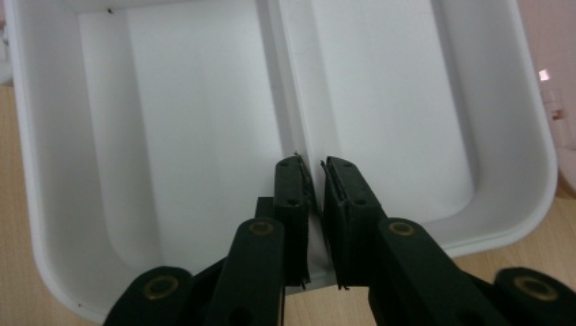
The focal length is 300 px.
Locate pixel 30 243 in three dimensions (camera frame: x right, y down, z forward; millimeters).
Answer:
(-175, 55, 200)

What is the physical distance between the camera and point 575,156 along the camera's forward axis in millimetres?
130

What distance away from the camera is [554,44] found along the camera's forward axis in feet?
0.443

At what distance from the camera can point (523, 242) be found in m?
0.229

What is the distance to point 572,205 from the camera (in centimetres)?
23.5

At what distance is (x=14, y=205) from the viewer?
0.658ft

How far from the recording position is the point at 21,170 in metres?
0.203

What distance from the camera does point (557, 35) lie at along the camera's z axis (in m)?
0.140

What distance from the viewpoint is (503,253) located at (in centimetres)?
22.6

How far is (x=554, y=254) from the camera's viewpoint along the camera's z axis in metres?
0.230
